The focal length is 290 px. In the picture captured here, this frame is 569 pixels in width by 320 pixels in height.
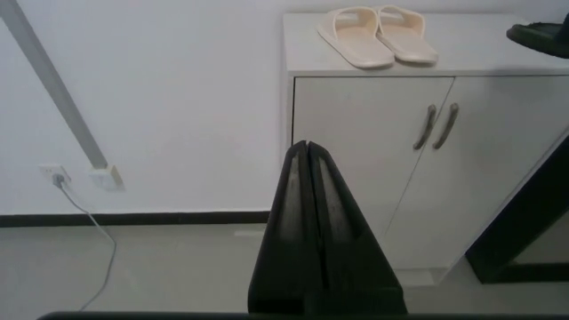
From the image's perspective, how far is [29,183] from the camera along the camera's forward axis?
0.84 m

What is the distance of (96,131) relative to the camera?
2.390ft

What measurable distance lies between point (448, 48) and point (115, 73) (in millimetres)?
649

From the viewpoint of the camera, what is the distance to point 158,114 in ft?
2.31

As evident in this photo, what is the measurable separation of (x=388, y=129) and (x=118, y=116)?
61.7 centimetres

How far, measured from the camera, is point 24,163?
0.79 metres

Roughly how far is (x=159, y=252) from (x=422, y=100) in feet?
2.82

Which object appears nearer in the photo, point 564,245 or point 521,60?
point 521,60

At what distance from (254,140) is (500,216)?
2.243ft

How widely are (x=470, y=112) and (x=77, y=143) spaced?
874 mm

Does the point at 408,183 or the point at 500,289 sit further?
the point at 500,289

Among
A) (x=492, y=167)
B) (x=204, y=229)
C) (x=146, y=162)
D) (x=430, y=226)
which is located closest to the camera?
(x=492, y=167)

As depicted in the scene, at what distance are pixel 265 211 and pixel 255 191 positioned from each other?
83 millimetres

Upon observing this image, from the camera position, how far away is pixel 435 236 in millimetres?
673

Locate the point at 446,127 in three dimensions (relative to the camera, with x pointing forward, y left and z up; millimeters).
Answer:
(444, -253, 57)

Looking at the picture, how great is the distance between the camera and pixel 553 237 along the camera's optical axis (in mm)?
727

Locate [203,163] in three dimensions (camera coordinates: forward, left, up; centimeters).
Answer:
(81.6, 22.2, 0.4)

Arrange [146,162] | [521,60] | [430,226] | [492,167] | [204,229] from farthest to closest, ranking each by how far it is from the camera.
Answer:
[204,229] → [146,162] → [430,226] → [492,167] → [521,60]

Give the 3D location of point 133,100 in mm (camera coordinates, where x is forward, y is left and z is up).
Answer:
(676, 346, 150)

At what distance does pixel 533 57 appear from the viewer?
0.43 metres

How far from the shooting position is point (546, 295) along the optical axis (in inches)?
34.20

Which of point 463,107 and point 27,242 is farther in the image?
point 27,242

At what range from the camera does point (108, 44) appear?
1.930 feet
